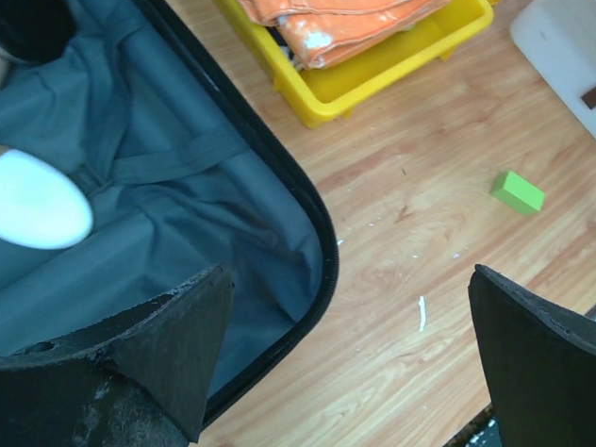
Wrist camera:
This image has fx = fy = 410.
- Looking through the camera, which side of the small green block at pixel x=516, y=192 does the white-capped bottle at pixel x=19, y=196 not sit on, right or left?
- right
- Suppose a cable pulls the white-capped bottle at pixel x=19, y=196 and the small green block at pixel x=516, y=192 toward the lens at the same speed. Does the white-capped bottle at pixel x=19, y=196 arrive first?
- yes
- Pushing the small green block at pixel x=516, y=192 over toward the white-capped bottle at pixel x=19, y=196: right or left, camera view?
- left
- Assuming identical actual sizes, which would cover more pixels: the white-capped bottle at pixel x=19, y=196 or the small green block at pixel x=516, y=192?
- the white-capped bottle
